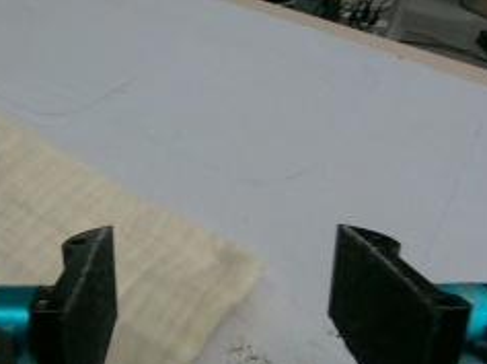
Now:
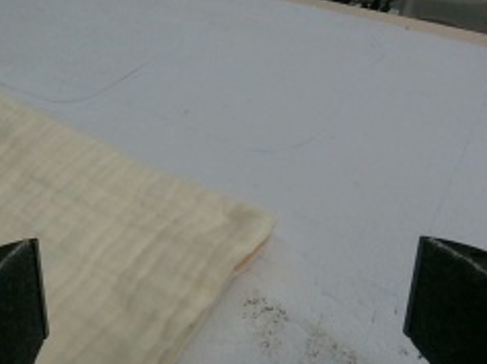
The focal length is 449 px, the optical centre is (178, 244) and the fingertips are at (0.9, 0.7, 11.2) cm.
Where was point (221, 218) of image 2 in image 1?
[210, 259]
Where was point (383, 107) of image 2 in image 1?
[374, 142]
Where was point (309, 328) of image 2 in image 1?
out of view
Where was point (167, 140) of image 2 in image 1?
[156, 167]
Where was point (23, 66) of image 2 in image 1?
[8, 73]
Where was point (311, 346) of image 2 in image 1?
out of view
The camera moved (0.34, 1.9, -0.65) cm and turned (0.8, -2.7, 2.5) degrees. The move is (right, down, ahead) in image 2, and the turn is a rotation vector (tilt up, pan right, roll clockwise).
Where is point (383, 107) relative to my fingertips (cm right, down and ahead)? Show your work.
In image 1: (374, 142)
Lens distortion: small
Without the rotation = (374, 142) rotated by (-0.8, 2.7, -2.5) degrees = (394, 137)
Parallax in y = 137 - 107 = 30 px
Pixels from centre = 137 - 244 = -107 px
Depth = (focal length × move down - pixels from centre × move ahead) / parallax = (449 × 1.9 - (-107) × (-0.65)) / 30 = (853.1 - 69.55) / 30 = 783.55 / 30 = 26.1 cm
Right of the camera = (x - centre x) × depth / focal length = (383 - 178) × 26.1 / 449 = 11.9 cm
Down from the camera = (y - centre y) × depth / focal length = (107 - 244) × 26.1 / 449 = -8.0 cm
Offset = (right, down, depth) - fingertips = (11.9, -8.0, 26.1) - (0.9, 0.7, 11.2) = (11.0, -8.7, 14.9) cm
Would closing now pinch that exact spot? no
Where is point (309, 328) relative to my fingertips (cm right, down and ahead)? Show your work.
In image 1: out of view, so can't triangulate
Depth by eye ≈ 16.9 cm
Right of the camera = (x - centre x) × depth / focal length = (309 - 178) × 16.9 / 449 = 4.9 cm
Down from the camera = (y - centre y) × depth / focal length = (328 - 244) × 16.9 / 449 = 3.2 cm
Offset = (right, down, depth) - fingertips = (4.9, 3.2, 16.9) - (0.9, 0.7, 11.2) = (4.0, 2.5, 5.7) cm
Would closing now pinch that exact spot? no
